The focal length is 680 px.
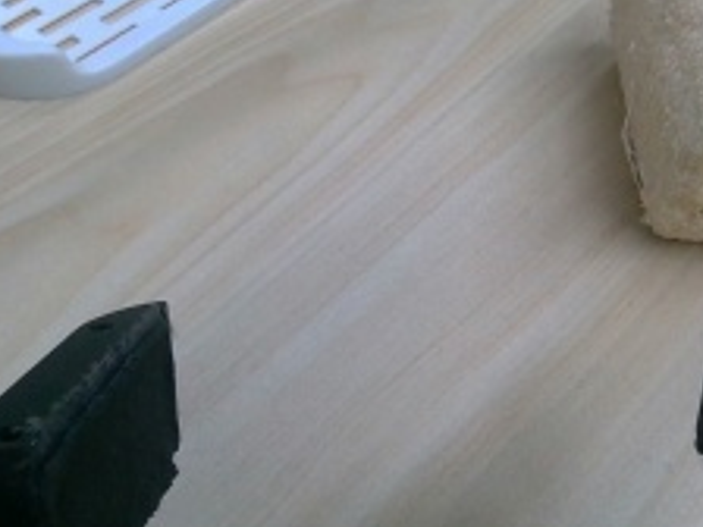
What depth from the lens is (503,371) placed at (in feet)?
0.511

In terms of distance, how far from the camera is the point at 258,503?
0.139 metres

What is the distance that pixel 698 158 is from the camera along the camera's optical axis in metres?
0.139

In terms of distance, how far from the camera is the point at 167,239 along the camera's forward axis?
17.3cm

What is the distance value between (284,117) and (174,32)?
0.047 metres

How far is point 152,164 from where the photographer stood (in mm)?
186

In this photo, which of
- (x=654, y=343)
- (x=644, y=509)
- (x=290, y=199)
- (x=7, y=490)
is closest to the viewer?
(x=7, y=490)

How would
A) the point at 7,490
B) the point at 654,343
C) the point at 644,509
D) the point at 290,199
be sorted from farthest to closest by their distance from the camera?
the point at 290,199
the point at 654,343
the point at 644,509
the point at 7,490

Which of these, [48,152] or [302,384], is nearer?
[302,384]

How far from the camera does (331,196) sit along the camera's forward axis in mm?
181

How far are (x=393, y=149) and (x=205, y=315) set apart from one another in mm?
70

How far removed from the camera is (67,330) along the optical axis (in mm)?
159

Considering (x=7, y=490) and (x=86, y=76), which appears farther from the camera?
(x=86, y=76)

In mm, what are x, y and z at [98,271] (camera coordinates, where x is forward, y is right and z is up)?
(167, -61, -2)

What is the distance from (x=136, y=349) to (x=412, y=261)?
97 millimetres

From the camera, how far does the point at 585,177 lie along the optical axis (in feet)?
0.615

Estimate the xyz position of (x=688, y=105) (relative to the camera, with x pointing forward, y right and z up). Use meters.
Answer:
(0.143, 0.072, 0.034)

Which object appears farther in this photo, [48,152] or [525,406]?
[48,152]

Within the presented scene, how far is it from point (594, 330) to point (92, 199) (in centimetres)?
13.1

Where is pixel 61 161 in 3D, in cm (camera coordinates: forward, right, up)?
(18.5, -7.7, 2.7)

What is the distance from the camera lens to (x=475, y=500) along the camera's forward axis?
140mm

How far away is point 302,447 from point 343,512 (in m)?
0.016

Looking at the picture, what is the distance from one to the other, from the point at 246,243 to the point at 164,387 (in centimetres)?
8.5
